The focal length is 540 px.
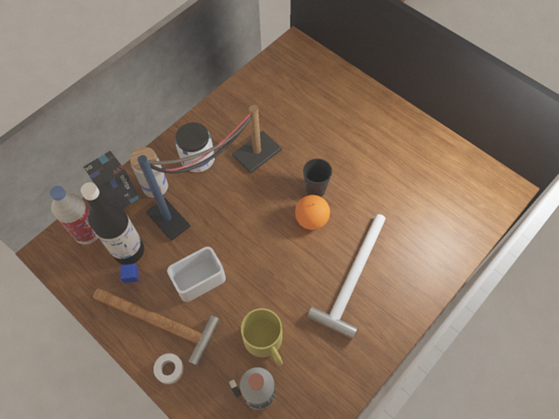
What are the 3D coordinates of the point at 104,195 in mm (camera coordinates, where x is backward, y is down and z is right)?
(-1272, -33, -409)

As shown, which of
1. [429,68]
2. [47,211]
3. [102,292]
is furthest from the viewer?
[47,211]

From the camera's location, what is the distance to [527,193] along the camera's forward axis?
1.37 meters

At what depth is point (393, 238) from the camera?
52.00 inches

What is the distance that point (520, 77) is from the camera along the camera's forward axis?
3.918 ft

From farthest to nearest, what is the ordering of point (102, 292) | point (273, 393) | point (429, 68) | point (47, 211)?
1. point (47, 211)
2. point (429, 68)
3. point (102, 292)
4. point (273, 393)

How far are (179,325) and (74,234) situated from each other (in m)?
0.33

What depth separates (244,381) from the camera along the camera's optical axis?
105.9 centimetres

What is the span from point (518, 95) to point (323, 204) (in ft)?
1.65

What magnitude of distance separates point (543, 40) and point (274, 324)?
82.62 inches

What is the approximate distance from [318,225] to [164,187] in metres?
0.40

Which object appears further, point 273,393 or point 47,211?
point 47,211

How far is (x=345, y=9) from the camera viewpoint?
143.0 cm

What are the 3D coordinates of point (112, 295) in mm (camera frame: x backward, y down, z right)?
(-1240, 195, -381)

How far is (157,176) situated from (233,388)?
0.52 m

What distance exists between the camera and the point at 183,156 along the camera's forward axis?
1.35m

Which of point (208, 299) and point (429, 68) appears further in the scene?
point (429, 68)

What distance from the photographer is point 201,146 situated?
132.3 cm

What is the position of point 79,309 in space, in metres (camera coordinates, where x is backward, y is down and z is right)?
(-1.247, 0.228, -0.458)

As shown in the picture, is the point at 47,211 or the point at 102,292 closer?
the point at 102,292

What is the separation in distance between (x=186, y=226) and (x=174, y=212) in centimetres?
5.0

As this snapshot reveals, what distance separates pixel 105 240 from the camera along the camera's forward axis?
3.842ft

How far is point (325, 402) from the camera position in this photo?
115.0 cm
